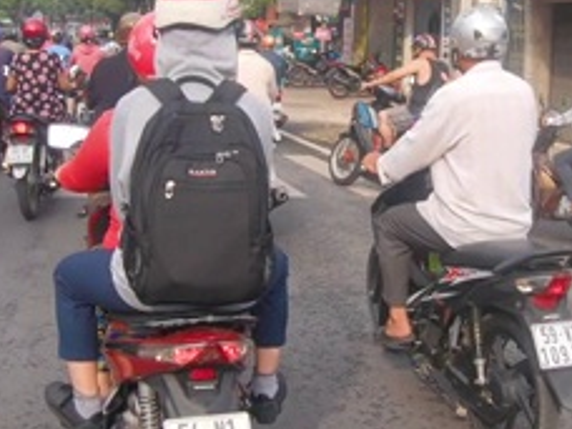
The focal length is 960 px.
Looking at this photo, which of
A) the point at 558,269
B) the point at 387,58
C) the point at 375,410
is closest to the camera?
the point at 558,269

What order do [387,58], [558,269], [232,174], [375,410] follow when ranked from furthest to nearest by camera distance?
[387,58]
[375,410]
[558,269]
[232,174]

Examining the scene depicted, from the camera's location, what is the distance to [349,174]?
9709 millimetres

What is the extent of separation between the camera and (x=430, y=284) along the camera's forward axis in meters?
4.05

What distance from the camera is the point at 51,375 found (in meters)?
4.29

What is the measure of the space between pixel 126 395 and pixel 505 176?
67.5 inches

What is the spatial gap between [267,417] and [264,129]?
35.1 inches

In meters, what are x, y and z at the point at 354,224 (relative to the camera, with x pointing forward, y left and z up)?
(7.78, -0.57, -0.08)

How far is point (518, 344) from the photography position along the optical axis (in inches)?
135

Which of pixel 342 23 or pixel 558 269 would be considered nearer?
pixel 558 269

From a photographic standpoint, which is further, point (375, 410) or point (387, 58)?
point (387, 58)

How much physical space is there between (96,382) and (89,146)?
734mm

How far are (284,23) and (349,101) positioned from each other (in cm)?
1243

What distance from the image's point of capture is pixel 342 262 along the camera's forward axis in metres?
6.56

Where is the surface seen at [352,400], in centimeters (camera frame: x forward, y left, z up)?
(417, -29, -79)

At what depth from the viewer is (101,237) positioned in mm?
4054

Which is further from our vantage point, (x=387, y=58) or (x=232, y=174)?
(x=387, y=58)

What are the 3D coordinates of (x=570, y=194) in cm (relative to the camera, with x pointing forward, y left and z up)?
(737, -223, 16)

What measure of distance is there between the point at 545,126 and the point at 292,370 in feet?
13.0

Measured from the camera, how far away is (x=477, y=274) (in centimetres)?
360

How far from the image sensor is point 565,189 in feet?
24.3

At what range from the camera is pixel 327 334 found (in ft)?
16.5

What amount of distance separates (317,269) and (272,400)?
341 cm
